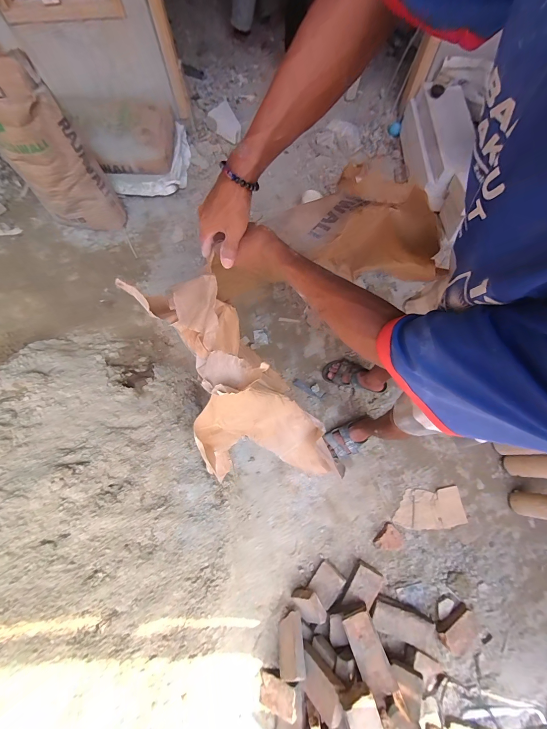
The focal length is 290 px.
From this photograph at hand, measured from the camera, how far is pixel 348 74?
0.330 m

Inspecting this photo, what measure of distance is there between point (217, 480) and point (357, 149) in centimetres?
197.2

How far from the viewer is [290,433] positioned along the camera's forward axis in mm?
1033

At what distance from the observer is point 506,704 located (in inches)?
41.37

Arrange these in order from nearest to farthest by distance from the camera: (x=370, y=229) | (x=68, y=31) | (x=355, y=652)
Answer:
(x=370, y=229) < (x=355, y=652) < (x=68, y=31)

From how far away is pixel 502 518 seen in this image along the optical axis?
1.158 metres

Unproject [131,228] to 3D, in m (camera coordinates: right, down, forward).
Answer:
(-0.744, -0.710, 1.497)

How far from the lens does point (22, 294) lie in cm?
136.9

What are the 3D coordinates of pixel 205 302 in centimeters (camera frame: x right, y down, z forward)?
(-12.5, -11.5, 52.7)

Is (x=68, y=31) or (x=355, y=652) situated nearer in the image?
(x=355, y=652)

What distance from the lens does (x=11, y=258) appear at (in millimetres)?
1458

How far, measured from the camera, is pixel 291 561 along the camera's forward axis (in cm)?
111.3

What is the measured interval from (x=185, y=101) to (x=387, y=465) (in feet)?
7.062

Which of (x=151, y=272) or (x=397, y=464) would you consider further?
(x=151, y=272)

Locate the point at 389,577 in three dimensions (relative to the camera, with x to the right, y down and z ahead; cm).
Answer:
(44.1, 80.7, 108.4)

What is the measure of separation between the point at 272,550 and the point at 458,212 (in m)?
1.732

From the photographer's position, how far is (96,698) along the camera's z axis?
2.720ft

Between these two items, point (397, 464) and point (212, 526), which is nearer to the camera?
point (212, 526)

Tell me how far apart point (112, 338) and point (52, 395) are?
338mm

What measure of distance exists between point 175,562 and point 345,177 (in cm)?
123.6

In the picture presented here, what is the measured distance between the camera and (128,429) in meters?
1.043

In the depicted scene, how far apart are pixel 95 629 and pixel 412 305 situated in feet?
4.219

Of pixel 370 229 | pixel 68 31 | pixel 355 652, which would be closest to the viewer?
pixel 370 229
